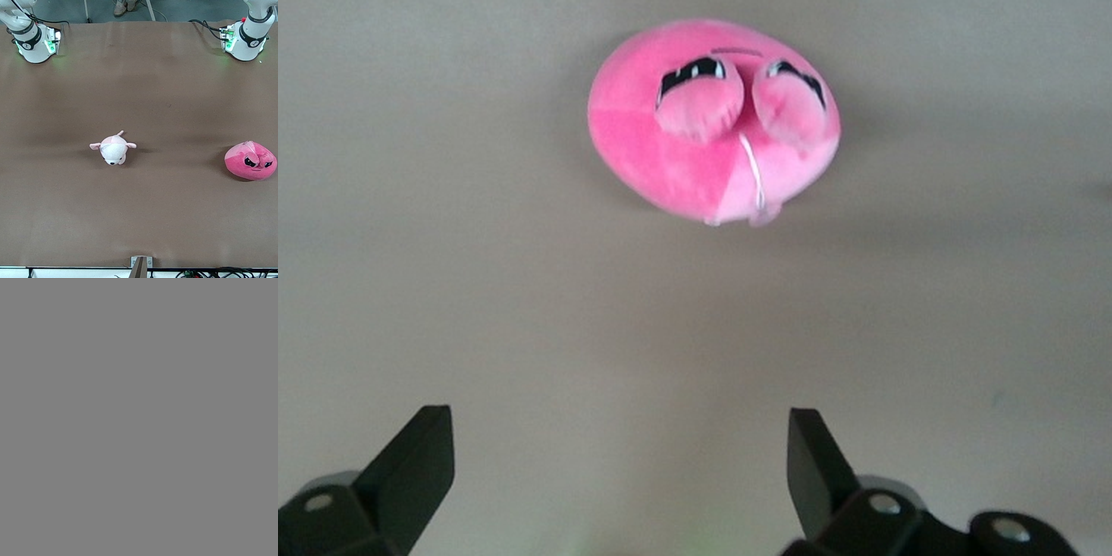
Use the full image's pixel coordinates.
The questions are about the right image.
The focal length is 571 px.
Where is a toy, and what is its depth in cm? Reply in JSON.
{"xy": [712, 121], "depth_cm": 33.7}
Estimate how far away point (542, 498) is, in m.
0.636
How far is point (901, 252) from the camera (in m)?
0.540
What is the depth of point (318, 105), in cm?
51.5
